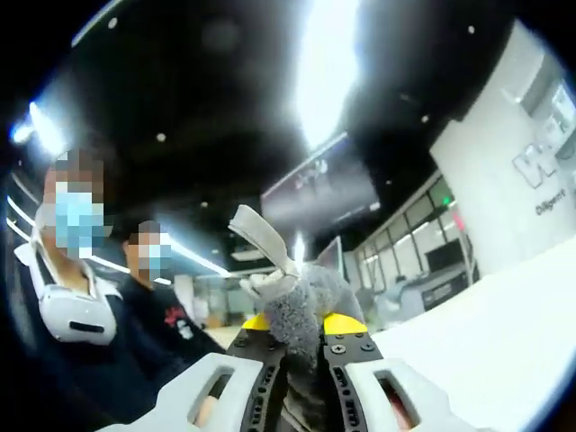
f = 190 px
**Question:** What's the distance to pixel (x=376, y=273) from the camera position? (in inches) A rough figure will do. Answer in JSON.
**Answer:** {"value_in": 196}

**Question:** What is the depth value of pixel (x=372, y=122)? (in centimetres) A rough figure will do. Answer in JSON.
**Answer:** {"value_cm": 214}

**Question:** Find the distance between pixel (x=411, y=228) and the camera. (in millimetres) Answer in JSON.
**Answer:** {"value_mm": 3871}

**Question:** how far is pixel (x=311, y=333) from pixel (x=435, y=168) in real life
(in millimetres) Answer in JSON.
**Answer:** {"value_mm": 3952}

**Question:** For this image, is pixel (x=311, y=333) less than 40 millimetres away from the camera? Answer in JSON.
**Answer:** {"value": false}

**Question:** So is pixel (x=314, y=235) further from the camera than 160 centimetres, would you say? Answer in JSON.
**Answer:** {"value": false}

